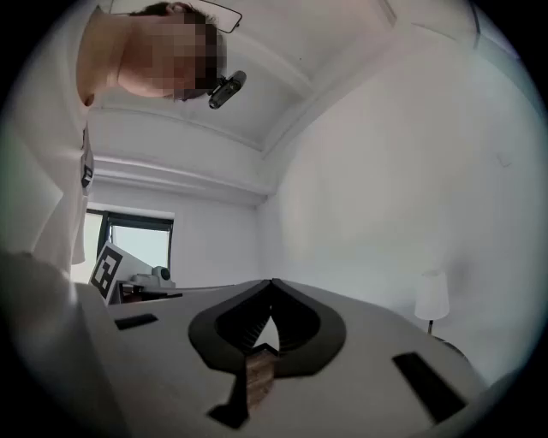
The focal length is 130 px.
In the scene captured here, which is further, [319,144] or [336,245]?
[319,144]

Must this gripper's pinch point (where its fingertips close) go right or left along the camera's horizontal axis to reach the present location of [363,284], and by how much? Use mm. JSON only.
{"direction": "right", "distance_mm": 571}

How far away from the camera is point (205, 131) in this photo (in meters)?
1.622

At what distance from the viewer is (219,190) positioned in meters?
1.278

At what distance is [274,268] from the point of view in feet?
4.587

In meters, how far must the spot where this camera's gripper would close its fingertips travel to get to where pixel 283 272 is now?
1.275

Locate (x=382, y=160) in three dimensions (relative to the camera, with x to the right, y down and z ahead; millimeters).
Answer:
(685, -369, 650)

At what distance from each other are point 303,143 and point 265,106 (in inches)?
40.80

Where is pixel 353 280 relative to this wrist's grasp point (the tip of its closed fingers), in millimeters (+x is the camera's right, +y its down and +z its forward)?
(527, 363, 635)

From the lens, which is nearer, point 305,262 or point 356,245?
point 356,245

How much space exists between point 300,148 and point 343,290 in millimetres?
1361

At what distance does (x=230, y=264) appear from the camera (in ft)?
4.613

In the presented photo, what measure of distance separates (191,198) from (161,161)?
56.6 centimetres

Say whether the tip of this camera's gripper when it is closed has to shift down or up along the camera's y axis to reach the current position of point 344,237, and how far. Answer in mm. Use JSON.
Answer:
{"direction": "down", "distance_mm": 83}

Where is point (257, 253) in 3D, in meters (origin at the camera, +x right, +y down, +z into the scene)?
(-0.235, 0.468, 1.650)

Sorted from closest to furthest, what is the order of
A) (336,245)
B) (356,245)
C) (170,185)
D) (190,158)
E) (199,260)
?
(356,245) < (336,245) < (170,185) < (199,260) < (190,158)

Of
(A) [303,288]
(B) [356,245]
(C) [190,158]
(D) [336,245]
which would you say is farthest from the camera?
(C) [190,158]

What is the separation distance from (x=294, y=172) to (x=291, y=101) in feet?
4.079

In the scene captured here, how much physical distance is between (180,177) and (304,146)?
124.4cm

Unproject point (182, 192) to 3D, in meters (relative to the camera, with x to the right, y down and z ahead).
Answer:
(-1.012, -0.275, 1.230)

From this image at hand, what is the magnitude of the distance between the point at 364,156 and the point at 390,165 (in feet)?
0.634

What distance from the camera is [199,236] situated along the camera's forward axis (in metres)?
1.294

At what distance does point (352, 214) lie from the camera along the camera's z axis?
807mm

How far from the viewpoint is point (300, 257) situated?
1129 mm

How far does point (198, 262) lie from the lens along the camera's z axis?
3.951 feet

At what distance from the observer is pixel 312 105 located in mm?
1244
